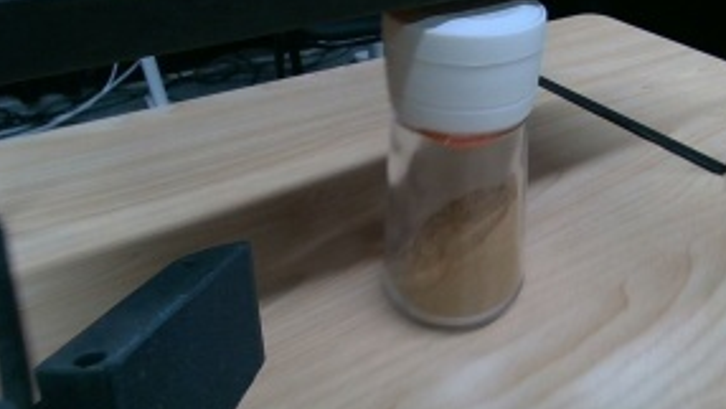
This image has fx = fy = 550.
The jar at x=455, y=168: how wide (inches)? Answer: 2.6
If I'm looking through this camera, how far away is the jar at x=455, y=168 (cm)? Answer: 24.1
